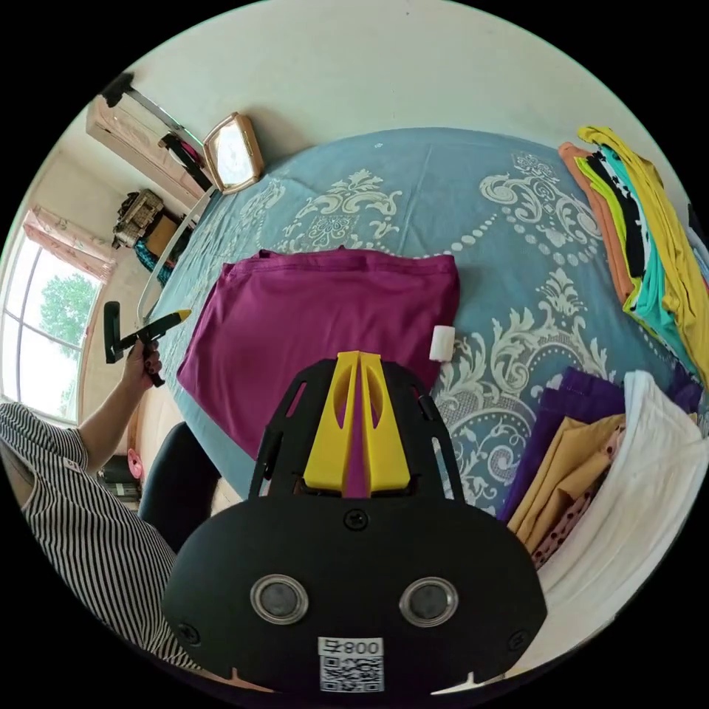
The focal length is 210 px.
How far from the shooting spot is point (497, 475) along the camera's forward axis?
17.6 cm

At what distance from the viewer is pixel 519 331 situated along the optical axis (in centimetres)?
20.2

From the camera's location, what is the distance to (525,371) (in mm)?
191

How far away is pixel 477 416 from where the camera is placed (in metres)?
0.202

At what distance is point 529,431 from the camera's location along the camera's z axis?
0.570ft

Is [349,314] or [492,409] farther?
[349,314]

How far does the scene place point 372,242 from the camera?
32.4 centimetres

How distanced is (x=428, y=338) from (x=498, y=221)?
24.6 centimetres

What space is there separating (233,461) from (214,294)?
0.425 meters

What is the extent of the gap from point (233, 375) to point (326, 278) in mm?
251

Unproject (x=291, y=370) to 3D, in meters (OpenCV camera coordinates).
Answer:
(-0.103, 0.015, 0.309)

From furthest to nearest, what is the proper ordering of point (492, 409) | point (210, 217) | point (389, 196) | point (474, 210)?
1. point (210, 217)
2. point (389, 196)
3. point (474, 210)
4. point (492, 409)

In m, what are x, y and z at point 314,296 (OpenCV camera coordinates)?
(-0.071, -0.105, 0.326)

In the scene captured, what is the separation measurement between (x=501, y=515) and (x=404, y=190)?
538 millimetres

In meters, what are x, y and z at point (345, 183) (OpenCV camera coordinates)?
(-0.032, -0.440, 0.405)

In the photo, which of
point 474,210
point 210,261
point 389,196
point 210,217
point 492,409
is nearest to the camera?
point 492,409

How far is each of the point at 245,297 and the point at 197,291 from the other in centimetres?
35.9

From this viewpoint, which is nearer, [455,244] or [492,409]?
[492,409]

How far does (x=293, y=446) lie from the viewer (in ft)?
0.224

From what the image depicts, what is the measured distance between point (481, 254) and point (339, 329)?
9.30 inches

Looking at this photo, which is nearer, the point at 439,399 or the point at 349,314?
the point at 439,399

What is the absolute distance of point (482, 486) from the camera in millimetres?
179

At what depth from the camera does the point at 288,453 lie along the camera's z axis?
0.216 feet
